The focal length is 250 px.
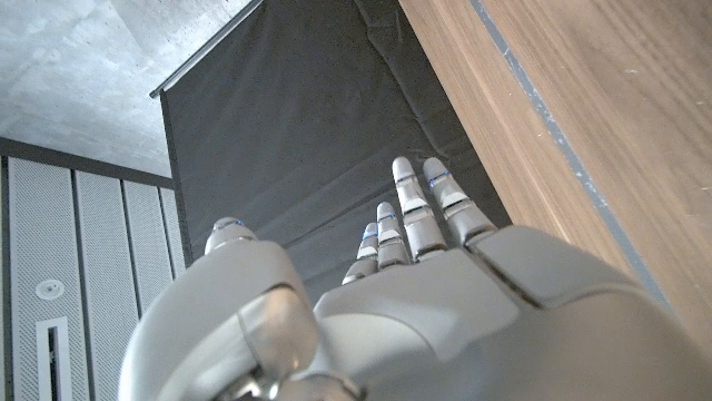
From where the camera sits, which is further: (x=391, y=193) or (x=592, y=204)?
(x=391, y=193)

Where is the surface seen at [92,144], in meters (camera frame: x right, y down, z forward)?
(-1.243, -0.279, 1.194)

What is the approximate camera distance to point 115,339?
1064mm

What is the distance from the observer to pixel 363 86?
64.9 centimetres

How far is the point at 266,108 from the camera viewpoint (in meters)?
0.752

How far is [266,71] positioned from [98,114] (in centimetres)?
87.1

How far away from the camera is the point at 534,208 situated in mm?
388

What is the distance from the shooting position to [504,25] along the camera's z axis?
0.913 feet

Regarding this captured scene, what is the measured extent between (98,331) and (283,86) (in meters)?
1.198

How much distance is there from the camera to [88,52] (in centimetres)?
86.1

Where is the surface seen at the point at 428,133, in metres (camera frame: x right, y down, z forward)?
(0.180, -0.157, 0.571)

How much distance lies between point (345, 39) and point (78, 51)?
0.929m

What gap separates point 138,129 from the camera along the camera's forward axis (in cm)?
121.4

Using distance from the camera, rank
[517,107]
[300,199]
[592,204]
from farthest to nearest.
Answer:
[300,199] → [517,107] → [592,204]

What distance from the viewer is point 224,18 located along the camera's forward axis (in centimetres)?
92.1

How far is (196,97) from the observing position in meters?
0.879

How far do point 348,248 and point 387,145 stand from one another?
24.7 centimetres

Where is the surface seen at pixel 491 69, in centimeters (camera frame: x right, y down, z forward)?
(19.4, -17.5, 34.3)

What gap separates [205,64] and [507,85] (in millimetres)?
983

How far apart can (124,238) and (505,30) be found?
168.4cm

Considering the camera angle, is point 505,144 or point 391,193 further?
point 391,193

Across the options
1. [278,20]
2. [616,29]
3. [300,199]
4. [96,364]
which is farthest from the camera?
[96,364]

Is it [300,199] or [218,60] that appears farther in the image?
[218,60]
